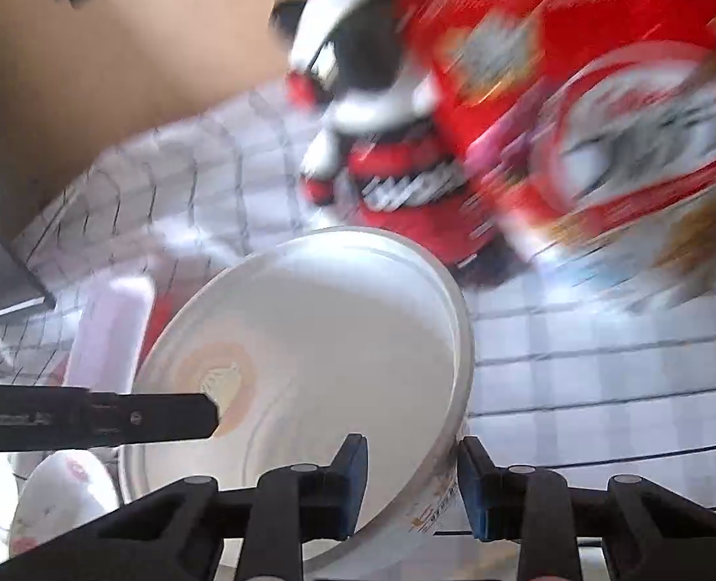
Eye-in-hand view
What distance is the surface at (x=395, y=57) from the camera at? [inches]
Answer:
Estimated at 8.7 in.
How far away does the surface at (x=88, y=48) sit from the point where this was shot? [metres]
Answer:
Roughly 0.350 m from the viewpoint.
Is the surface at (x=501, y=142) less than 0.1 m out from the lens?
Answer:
No.
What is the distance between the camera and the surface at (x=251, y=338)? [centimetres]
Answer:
Around 18.0 cm.
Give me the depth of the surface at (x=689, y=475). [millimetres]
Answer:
Approximately 225 mm.
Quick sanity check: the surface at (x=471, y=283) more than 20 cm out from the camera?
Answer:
Yes.
